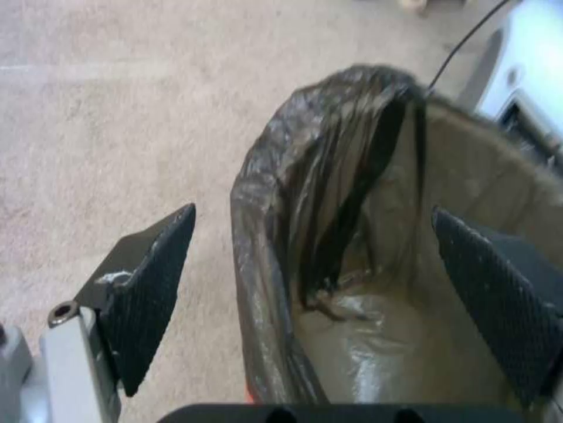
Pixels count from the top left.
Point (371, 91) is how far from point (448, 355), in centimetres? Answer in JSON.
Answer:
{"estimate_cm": 23}
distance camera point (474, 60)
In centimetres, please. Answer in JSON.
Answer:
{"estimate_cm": 87}
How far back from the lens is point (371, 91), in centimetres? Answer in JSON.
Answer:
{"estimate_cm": 22}
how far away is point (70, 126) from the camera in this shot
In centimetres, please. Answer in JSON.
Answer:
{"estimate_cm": 50}
